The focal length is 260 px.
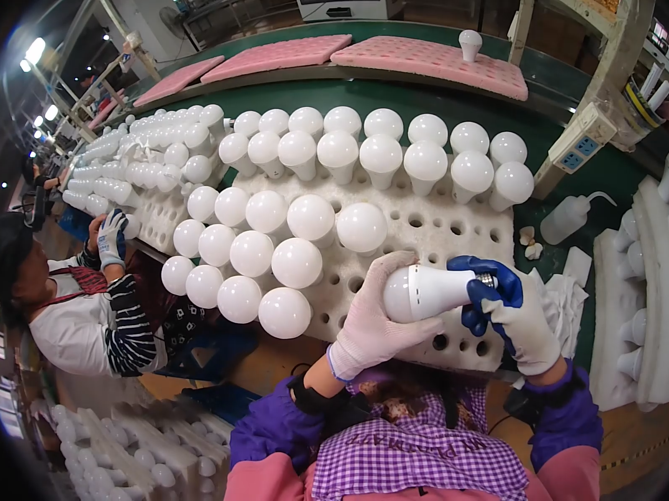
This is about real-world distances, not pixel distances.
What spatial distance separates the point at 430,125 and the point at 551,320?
39.3 centimetres

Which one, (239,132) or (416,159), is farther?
(239,132)

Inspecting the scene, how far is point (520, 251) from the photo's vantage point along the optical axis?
0.391 metres

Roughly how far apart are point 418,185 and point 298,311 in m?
0.271

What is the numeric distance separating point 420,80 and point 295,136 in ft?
1.322

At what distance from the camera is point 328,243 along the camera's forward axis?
401 mm

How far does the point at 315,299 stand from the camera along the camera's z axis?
382mm

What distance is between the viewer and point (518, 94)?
39.6cm

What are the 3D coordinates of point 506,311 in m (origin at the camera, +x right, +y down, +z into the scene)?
(0.162, 0.059, 0.198)

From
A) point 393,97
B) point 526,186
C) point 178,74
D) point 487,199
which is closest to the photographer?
point 526,186

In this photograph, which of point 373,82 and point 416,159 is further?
point 373,82

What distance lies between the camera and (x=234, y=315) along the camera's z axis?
1.052ft

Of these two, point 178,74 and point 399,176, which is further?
point 178,74

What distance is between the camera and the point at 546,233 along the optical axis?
1.261 feet

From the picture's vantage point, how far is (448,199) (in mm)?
397

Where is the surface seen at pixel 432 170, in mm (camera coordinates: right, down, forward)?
(140, -116, 338)

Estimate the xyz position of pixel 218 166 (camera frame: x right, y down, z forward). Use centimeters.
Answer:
(-30.6, -21.7, 59.9)

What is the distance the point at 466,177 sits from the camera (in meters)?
0.323

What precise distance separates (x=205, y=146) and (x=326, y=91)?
0.407m

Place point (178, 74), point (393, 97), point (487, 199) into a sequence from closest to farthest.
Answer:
point (487, 199) → point (393, 97) → point (178, 74)

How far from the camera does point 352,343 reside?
0.812 ft

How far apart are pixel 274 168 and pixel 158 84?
1.329 metres

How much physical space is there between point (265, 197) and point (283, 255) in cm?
10.3
